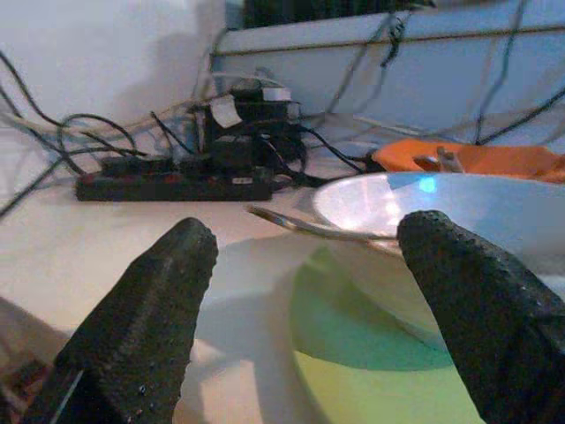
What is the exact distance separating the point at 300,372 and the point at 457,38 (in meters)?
0.532

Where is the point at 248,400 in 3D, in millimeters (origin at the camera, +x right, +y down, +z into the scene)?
(-15, 82, 158)

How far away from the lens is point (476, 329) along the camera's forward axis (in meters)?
0.070

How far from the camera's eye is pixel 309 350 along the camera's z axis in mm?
169

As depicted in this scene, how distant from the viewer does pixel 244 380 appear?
0.554ft

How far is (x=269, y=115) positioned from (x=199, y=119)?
162mm

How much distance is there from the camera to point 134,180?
450mm

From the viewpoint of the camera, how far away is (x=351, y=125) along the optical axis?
61.7 centimetres

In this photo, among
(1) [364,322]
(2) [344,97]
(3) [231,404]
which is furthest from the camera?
(2) [344,97]

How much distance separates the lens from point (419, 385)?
0.152 meters

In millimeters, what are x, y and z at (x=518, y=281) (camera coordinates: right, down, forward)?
(44, 12, 66)

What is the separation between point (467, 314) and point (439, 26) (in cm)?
55.0

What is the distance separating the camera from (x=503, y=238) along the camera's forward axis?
0.216 m

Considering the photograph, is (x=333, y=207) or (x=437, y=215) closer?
(x=437, y=215)

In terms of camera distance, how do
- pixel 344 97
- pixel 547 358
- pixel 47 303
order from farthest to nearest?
pixel 344 97, pixel 47 303, pixel 547 358

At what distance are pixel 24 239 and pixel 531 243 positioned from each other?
420mm

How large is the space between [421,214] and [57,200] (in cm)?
48.0

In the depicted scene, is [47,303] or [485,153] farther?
[485,153]

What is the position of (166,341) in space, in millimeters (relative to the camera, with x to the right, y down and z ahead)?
(-23, 24, 69)

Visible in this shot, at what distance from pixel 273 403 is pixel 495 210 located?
0.588 feet

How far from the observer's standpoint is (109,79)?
1.847ft

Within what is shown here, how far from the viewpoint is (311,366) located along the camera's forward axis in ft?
0.523

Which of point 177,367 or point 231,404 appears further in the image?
point 231,404
